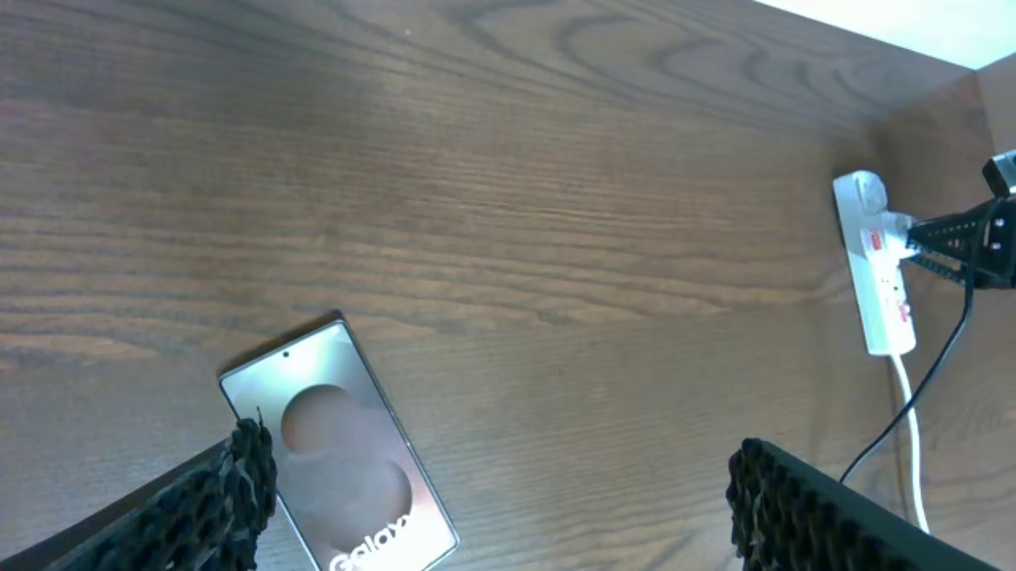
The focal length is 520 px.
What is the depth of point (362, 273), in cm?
34.0
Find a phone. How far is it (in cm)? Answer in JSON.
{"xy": [357, 497], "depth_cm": 30.8}
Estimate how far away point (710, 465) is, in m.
0.44
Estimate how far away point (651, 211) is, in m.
0.46
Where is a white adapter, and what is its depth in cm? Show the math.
Pixel: (873, 227)
Edge pixels: (866, 171), (903, 353)
Span in the image = √((903 − 866)² + (353 − 171)²) = 186 px
True span ≈ 20.4 cm
Distance from the camera = focal length × true span / span in the image = 520 × 20.4 / 186 = 57.0 cm
